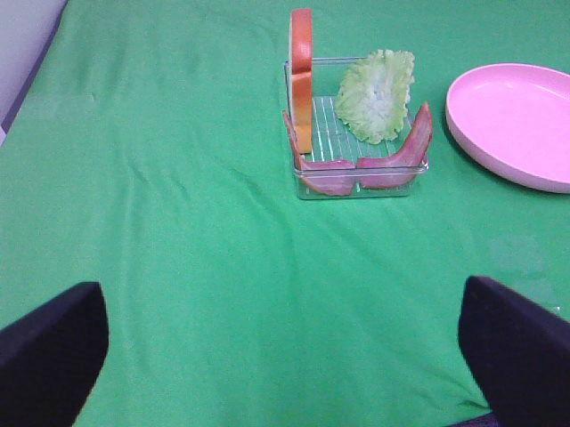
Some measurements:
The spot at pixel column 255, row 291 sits 39.4 centimetres from the camera.
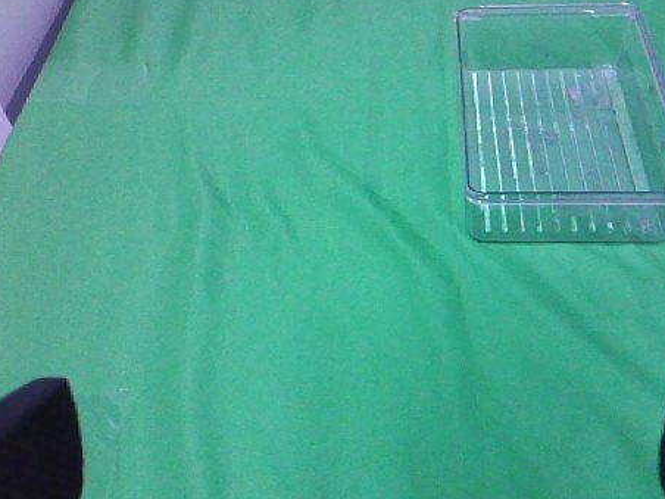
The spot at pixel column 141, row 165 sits 51.9 centimetres from the camera.
